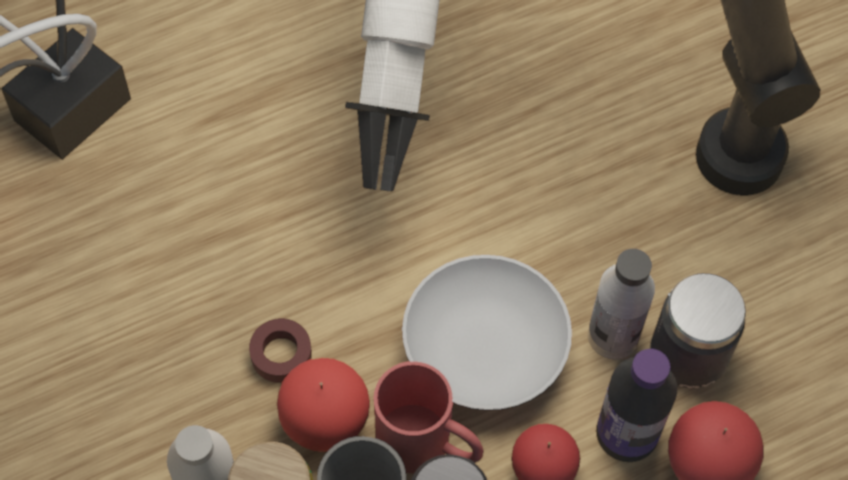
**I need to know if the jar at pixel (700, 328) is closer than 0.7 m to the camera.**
no

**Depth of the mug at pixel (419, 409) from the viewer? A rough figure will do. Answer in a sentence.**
It's about 1.4 m away.

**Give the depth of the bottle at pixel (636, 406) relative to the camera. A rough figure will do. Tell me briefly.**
Roughly 1.3 m from the viewpoint.

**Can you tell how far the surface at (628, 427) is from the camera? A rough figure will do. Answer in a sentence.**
I'd say 1.3 m.

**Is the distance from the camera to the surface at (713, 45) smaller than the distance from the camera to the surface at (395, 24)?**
no

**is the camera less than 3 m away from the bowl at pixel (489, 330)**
yes

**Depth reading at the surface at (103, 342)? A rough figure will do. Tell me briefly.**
Roughly 1.4 m from the viewpoint.

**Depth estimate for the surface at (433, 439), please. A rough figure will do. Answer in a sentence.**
Its depth is about 1.3 m.

